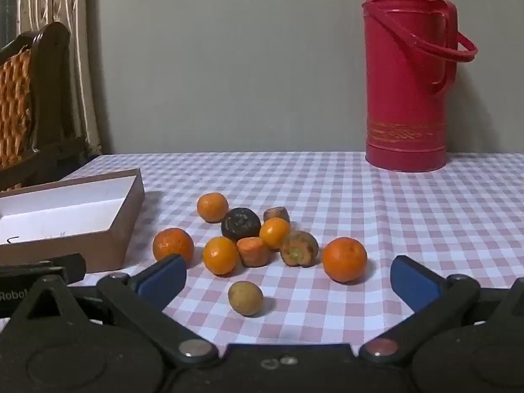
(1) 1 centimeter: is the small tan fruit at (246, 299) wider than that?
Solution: yes
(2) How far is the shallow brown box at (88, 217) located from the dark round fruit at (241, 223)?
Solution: It comes to 25.5 centimeters.
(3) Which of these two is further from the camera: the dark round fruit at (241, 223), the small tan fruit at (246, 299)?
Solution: The dark round fruit sits farther back.
